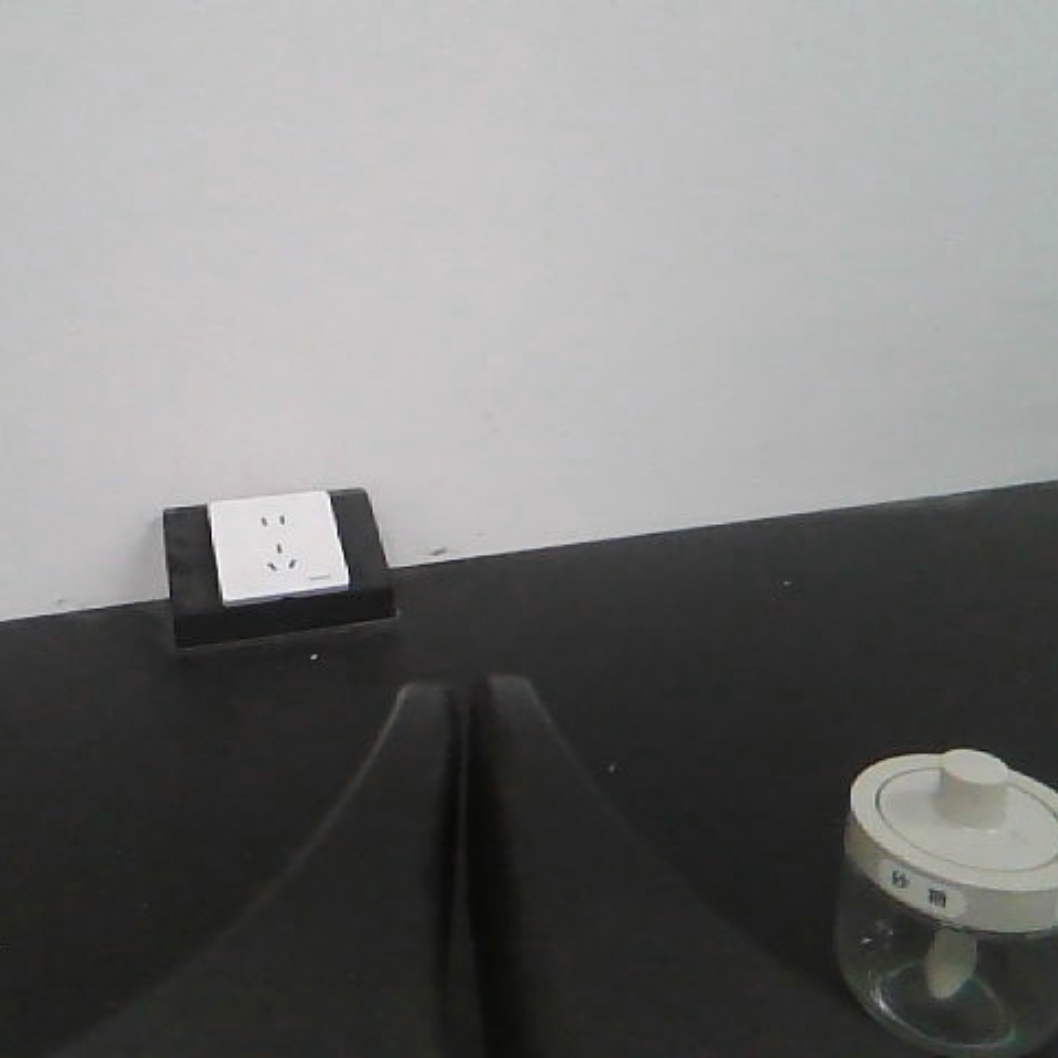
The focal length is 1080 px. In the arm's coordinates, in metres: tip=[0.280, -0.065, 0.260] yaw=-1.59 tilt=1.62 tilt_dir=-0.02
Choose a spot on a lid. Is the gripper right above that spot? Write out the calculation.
Lid: pixel (964, 838)
Going straight down, the gripper lands: below the picture
Offset right in the picture ≈ 0.169 m
Offset up in the picture ≈ 0.207 m
Picture right, in the arm's axes = (cos(yaw), sin(yaw)) = (cos(-1.59), sin(-1.59)) = (-0.019, -1.000)
Picture up, in the arm's axes = (-sin(yaw), cos(yaw)) = (1.000, -0.019)
Move = offset right × picture right + offset up × picture up = 0.169 × (-0.019, -1.000) + 0.207 × (1.000, -0.019) = (0.204, -0.173) m
Target = tip + move = (0.280, -0.065) + (0.204, -0.173) = (0.484, -0.238) m
Length of the move = √(0.204² + (-0.173)²) = 0.267 m
Lined up (within 0.02 m)? 0.267 ≥ 0.02, so no
